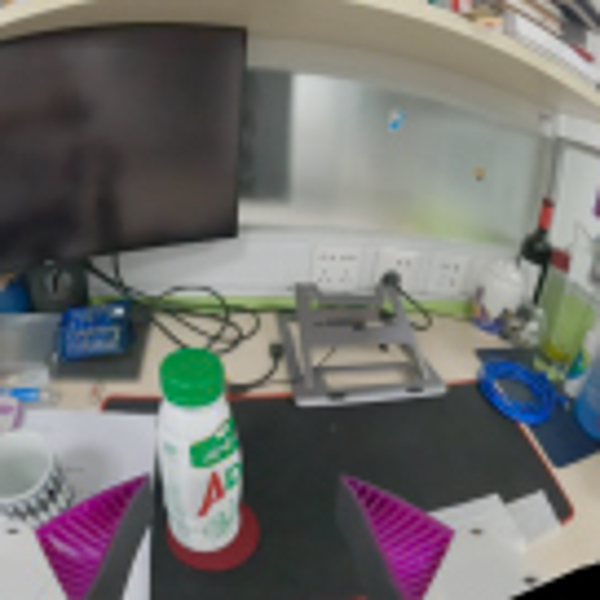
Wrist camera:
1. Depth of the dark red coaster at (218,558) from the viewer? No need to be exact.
The depth is 11 in.
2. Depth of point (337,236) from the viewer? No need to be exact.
The depth is 26 in.
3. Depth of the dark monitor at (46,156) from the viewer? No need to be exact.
The depth is 15 in.
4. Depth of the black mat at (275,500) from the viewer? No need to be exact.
The depth is 14 in.
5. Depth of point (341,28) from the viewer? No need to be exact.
The depth is 16 in.
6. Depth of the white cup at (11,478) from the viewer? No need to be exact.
The depth is 10 in.
